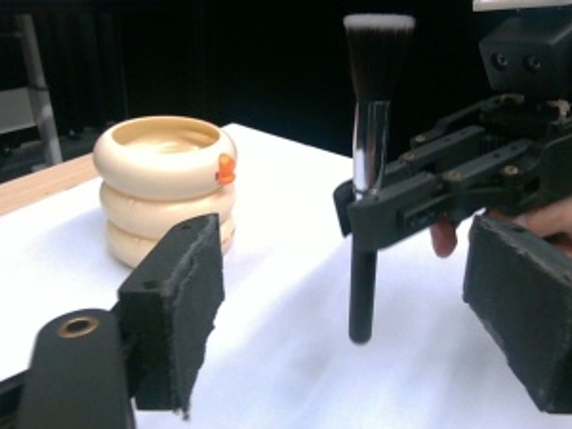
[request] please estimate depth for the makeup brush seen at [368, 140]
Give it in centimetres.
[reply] About 16.5 centimetres.
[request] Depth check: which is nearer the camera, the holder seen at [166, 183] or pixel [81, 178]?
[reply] The holder seen at [166, 183].
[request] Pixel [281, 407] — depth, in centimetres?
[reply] About 23.6 centimetres.
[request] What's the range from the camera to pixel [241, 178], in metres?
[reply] About 0.478 metres.
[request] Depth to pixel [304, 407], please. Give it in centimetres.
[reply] About 23.7 centimetres.
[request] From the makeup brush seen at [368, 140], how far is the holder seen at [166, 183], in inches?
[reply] About 6.3 inches.
